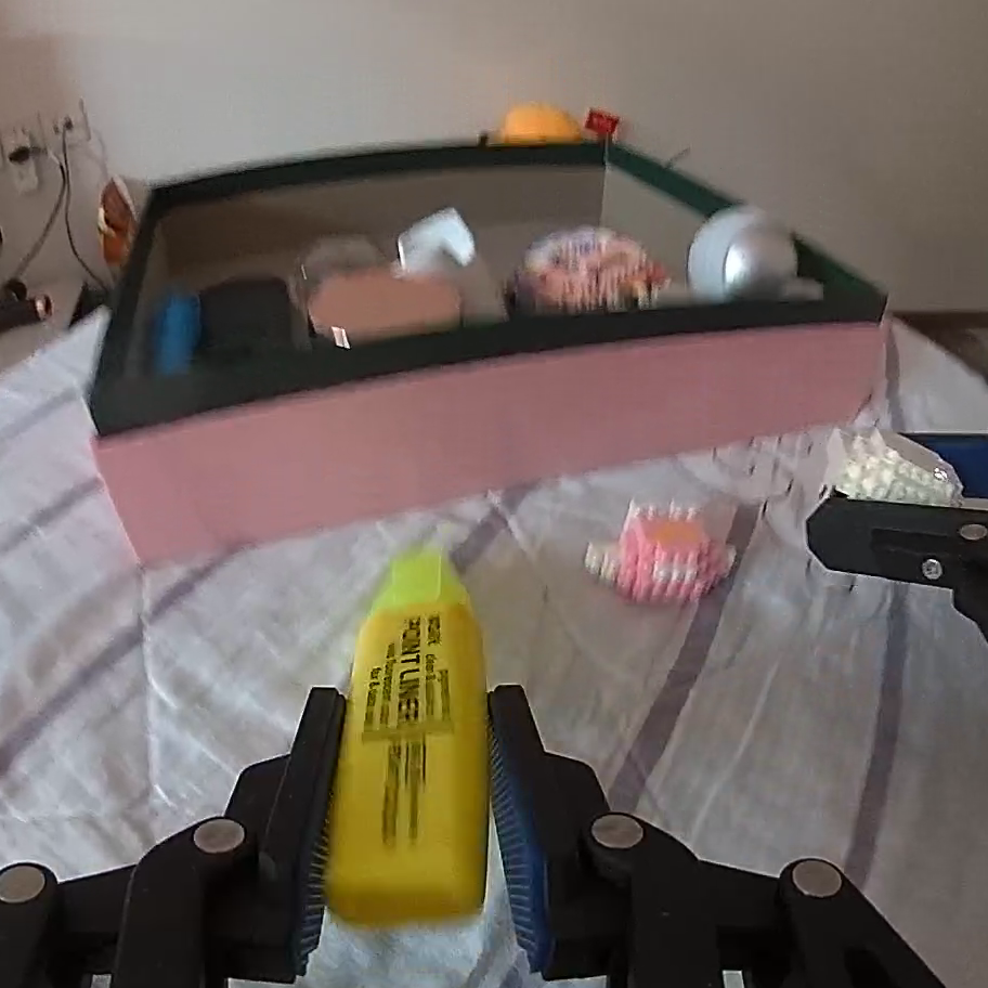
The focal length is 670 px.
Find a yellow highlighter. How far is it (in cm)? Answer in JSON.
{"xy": [410, 807], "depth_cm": 9.1}
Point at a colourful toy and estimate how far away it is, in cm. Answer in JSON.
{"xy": [662, 558], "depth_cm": 16.3}
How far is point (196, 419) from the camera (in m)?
0.163
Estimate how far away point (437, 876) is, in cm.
8.2
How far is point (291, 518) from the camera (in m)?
0.191
